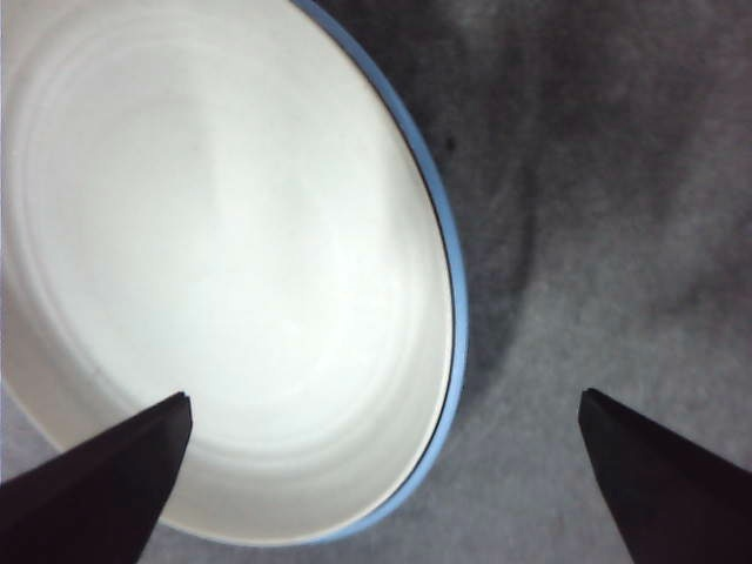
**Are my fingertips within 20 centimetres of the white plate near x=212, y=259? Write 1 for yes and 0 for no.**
1

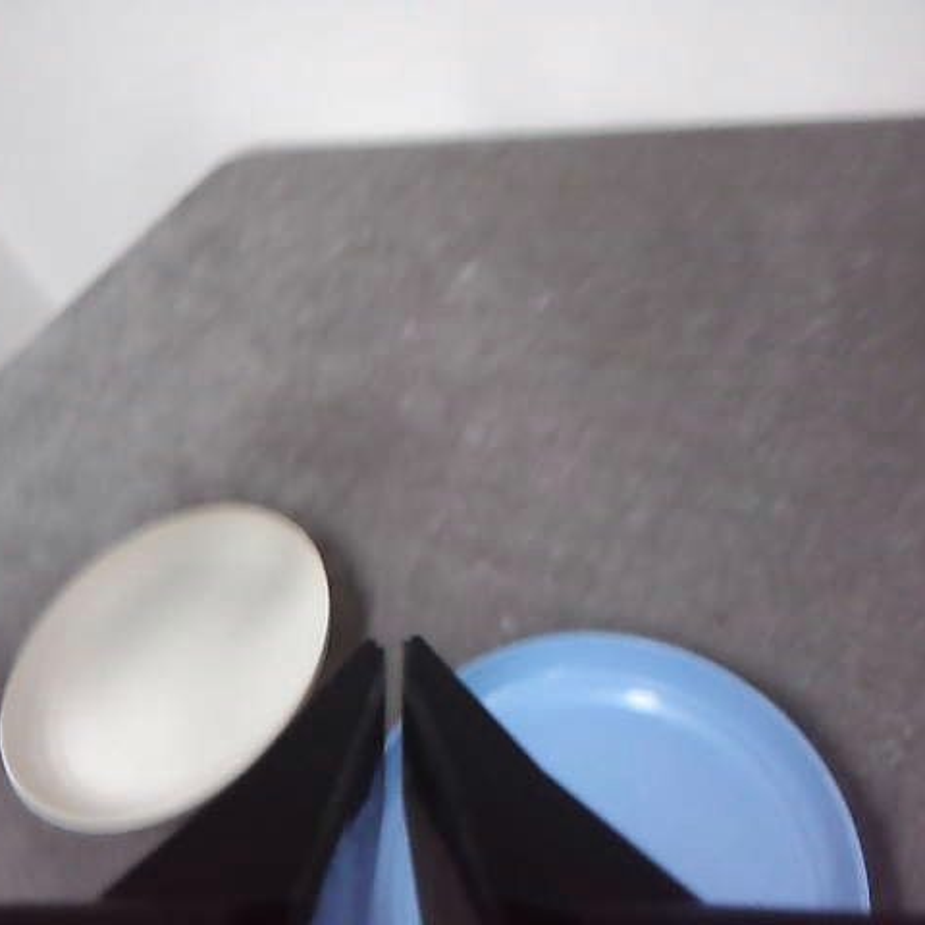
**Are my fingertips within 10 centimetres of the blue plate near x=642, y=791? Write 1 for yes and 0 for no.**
0

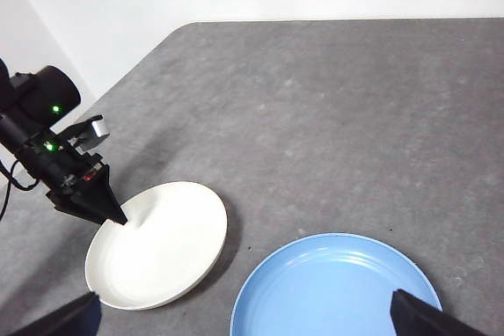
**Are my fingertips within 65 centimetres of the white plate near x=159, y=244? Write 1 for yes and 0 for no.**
1

